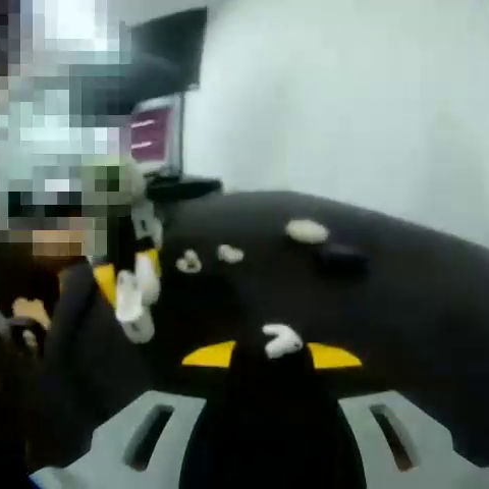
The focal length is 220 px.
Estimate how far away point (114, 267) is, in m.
0.155
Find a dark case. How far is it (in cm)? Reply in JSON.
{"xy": [341, 256], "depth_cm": 22.5}
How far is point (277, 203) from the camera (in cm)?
60.6
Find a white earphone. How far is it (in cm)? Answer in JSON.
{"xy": [280, 339], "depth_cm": 12.4}
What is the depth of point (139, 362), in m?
0.106
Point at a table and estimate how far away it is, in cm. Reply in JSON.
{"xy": [435, 316], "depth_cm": 14.5}
